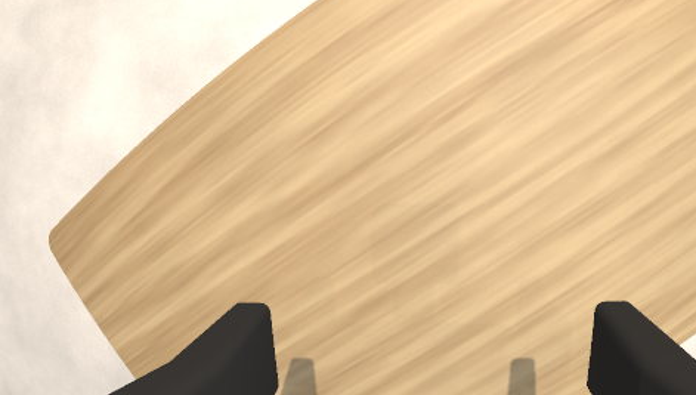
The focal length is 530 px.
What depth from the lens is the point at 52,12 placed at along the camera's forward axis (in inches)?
8.78

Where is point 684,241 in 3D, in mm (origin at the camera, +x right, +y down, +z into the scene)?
(136, 17, 184)

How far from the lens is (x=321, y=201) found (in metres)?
0.209

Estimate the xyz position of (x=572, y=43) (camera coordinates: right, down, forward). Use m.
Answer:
(0.084, -0.060, 0.183)

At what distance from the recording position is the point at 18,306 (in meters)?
0.250

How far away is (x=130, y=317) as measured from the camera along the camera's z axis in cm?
23.4

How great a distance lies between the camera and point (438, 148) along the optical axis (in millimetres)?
198

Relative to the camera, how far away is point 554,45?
0.185 meters

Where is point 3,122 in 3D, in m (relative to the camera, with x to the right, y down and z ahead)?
(-0.181, -0.040, 0.236)

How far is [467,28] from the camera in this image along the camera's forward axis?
7.49 inches

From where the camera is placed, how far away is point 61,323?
0.803 ft

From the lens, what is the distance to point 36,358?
253 millimetres
